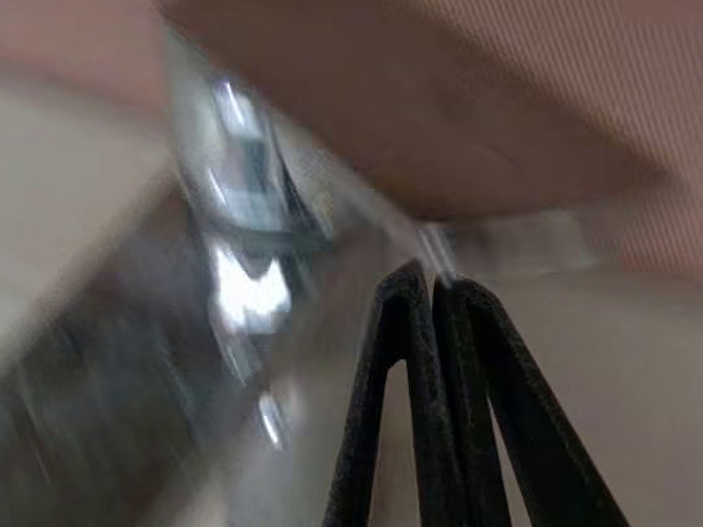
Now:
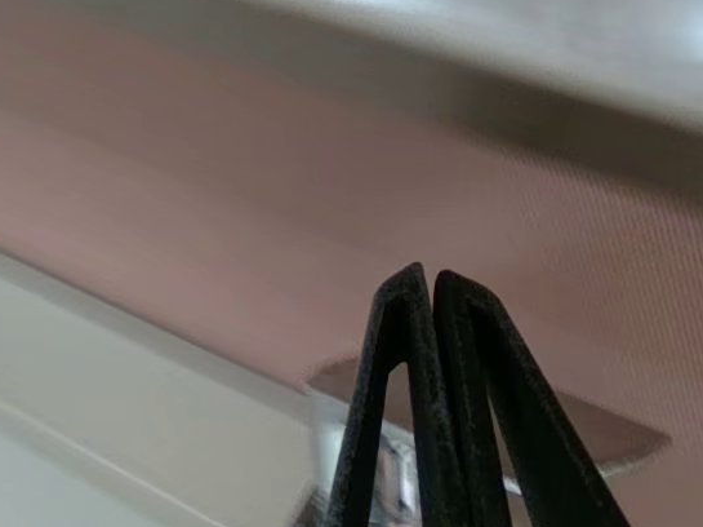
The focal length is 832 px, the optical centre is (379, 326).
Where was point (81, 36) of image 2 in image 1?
out of view
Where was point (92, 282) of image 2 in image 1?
out of view
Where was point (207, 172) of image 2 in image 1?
out of view
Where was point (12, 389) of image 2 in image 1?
out of view
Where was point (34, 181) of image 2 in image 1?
out of view
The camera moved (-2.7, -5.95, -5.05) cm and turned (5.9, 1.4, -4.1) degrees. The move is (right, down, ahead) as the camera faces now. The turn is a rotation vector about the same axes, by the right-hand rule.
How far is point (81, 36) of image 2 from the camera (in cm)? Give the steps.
Same point in image 1: out of view, so can't triangulate
Estimated depth ≈ 27.5 cm
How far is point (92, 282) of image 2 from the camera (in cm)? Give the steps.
Same point in image 1: out of view, so can't triangulate
Estimated depth ≈ 33.4 cm
